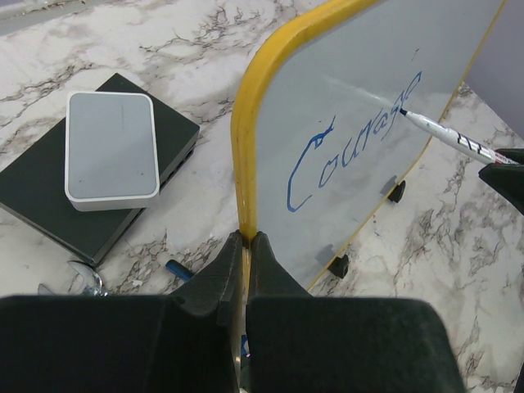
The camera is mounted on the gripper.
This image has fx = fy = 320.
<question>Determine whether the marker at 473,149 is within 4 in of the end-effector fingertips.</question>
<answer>no</answer>
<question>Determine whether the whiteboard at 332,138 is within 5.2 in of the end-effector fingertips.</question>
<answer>yes</answer>
